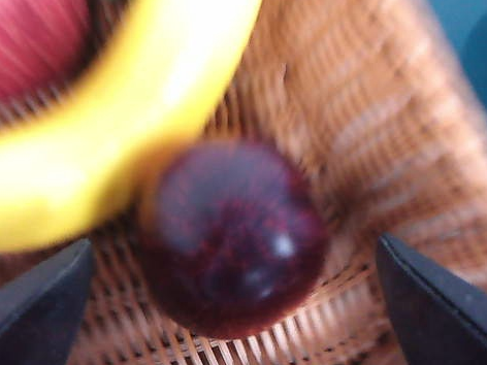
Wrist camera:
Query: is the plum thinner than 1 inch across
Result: no
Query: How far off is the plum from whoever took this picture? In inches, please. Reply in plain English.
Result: Close to 4.8 inches.
